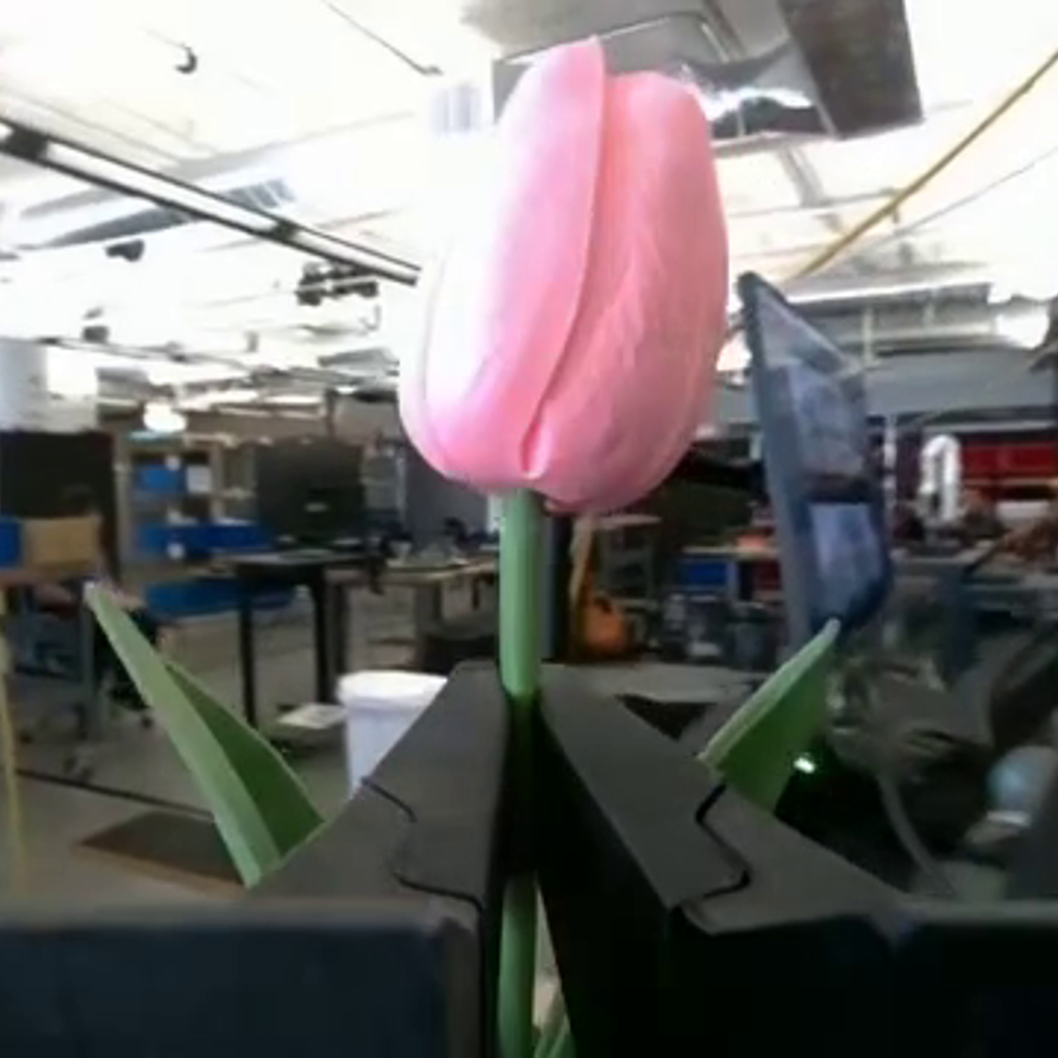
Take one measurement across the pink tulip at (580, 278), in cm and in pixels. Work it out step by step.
True size ~ 4.1 cm
Endpoints: (521, 486), (639, 74)
Size in the image = sqrt((639 - 521)**2 + (486 - 74)**2) = 429 px
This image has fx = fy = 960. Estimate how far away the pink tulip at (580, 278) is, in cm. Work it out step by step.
Distance from the camera = focal length * true size / size in the image = 960 * 4.1 / 429 = 9.2 cm
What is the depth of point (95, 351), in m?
5.452
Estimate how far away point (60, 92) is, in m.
4.125
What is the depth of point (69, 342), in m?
5.412
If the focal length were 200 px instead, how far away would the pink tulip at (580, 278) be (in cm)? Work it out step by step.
Distance from the camera = focal length * true size / size in the image = 200 * 4.1 / 429 = 1.9 cm
